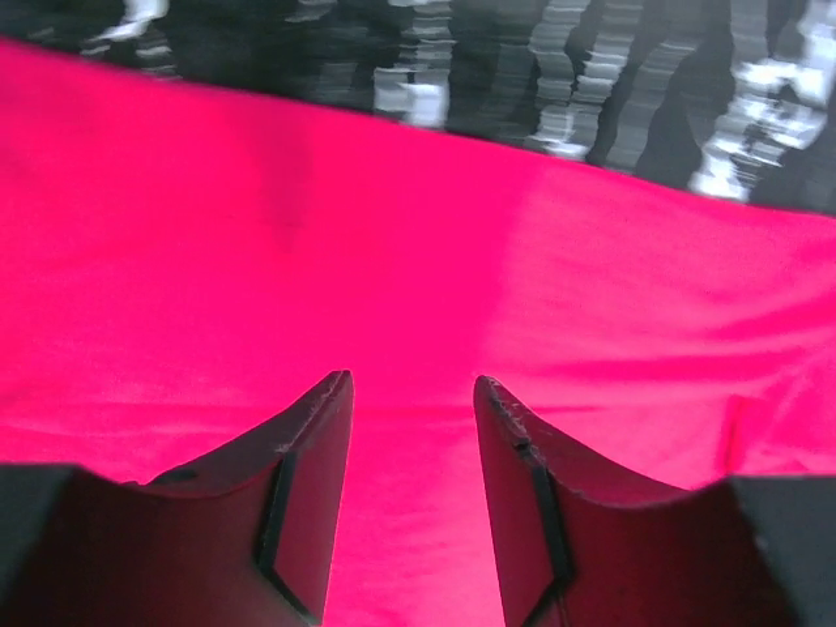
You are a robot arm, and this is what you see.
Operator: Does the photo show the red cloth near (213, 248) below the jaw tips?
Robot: Nope
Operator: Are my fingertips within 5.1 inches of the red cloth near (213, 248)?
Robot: Yep
